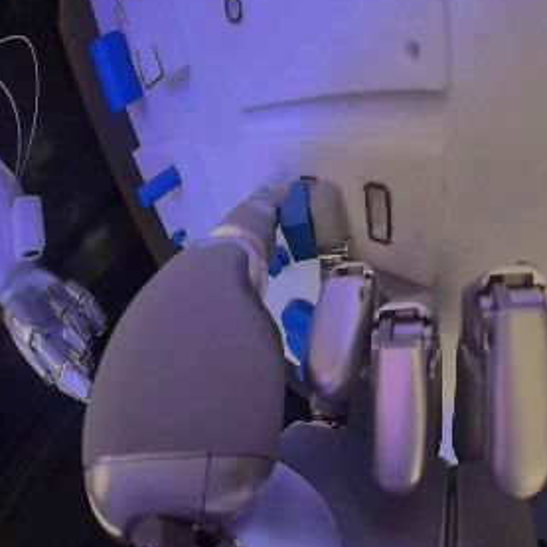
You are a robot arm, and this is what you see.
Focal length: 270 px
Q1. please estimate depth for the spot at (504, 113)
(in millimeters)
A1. About 63 mm.

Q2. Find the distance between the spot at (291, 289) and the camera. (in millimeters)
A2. About 183 mm.

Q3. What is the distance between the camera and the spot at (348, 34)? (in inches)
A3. About 3.4 in.

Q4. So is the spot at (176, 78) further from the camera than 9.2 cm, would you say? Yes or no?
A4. Yes.

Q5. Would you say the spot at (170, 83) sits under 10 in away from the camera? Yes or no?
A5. Yes.

